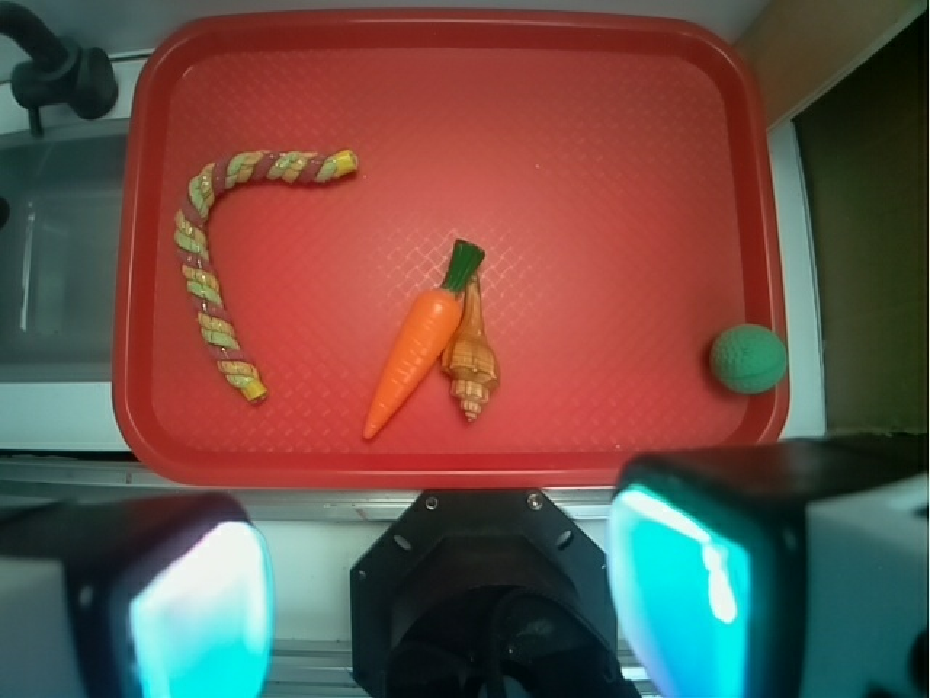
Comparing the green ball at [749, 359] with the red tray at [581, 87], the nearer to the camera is the green ball.
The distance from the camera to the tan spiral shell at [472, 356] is 268 mm.
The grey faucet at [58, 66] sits 268 mm from the camera.
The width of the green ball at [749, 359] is 41 mm.
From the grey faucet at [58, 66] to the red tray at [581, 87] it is 334 mm.
